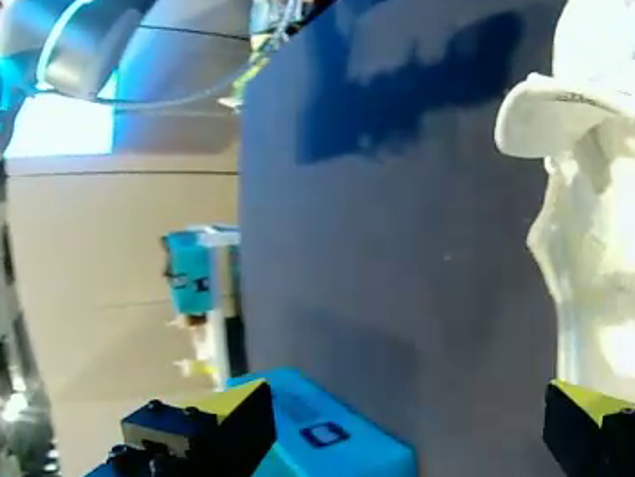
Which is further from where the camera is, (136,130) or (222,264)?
(136,130)

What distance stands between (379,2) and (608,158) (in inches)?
15.20

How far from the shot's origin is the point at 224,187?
2.286 meters

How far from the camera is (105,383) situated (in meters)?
2.177

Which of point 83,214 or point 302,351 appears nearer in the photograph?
point 302,351

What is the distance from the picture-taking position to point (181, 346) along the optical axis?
2397 mm

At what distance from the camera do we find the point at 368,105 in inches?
18.35

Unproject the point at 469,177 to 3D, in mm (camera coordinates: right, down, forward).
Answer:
(138, -57, 327)

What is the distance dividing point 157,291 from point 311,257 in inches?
76.74

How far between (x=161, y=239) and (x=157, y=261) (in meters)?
0.536

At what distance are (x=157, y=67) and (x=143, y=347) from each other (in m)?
1.674

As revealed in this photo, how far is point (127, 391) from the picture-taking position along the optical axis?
88.81 inches

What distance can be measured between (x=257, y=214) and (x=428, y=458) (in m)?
0.615

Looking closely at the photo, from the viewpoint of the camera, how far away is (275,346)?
0.798m

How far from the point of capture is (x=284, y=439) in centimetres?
45.8

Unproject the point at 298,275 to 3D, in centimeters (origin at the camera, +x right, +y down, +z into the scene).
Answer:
(-3.4, 6.4, 66.3)

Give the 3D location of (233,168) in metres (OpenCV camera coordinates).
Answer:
(-0.528, -0.418, 2.294)

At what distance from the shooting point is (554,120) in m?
0.122

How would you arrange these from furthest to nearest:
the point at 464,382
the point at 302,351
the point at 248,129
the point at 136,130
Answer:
the point at 136,130 > the point at 248,129 > the point at 302,351 > the point at 464,382

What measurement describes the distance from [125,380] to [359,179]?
246.6 cm

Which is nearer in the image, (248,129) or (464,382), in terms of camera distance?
(464,382)

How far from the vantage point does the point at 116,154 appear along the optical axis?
193.5 centimetres

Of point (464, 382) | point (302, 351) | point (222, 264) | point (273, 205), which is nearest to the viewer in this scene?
point (464, 382)
